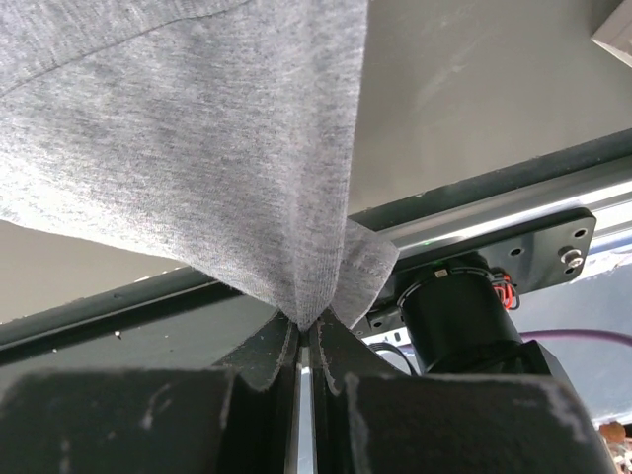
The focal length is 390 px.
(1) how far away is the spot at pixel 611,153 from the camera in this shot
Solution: ~22.8 centimeters
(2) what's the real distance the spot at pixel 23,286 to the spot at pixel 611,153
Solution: ~36.3 centimeters
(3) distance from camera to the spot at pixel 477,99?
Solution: ~18.0 centimeters
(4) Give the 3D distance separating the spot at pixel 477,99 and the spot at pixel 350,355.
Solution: ~14.9 centimeters
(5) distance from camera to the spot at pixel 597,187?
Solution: ~23.3 centimeters
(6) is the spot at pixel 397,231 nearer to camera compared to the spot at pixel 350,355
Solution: no
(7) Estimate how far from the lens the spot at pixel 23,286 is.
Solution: ~23.2 centimeters
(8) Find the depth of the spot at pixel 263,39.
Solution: ~14.7 centimeters
